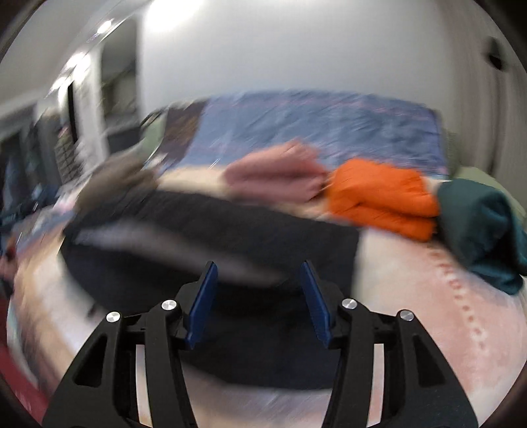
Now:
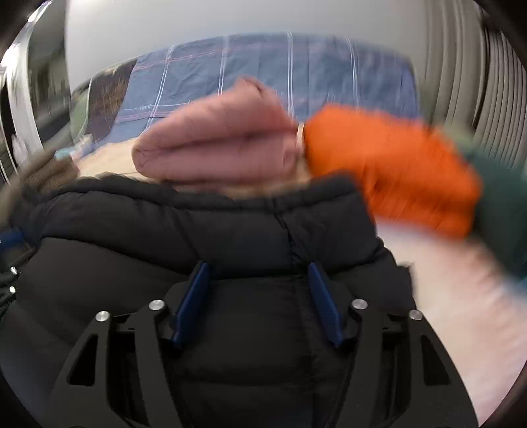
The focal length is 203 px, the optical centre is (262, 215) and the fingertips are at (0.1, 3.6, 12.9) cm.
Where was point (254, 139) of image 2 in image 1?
[296, 178]
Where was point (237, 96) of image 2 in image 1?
[285, 152]
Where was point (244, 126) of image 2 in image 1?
[288, 171]
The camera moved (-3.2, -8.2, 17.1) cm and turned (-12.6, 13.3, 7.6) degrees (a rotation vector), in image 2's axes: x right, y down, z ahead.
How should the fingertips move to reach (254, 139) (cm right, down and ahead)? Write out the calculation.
In image 1: (296, 178)
Lens distortion: too large to triangulate
Depth by eye ≈ 24.8 cm
Right of the camera ≈ -0.9 cm
Down from the camera ≈ -9.7 cm
Offset = (right, down, depth) - fingertips = (-0.9, -9.7, 24.8) - (0.1, 3.6, 12.9) = (-1.0, -13.3, 11.9) cm
If I closed now, would that point be between the fingertips? no
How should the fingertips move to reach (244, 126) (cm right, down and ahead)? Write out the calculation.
In image 1: (288, 171)
Lens distortion: too large to triangulate
Depth by eye ≈ 22.7 cm
Right of the camera ≈ -2.1 cm
Down from the camera ≈ -10.6 cm
Offset = (right, down, depth) - fingertips = (-2.1, -10.6, 22.7) - (0.1, 3.6, 12.9) = (-2.2, -14.2, 9.8) cm
If I closed now, would that point be between the fingertips? no
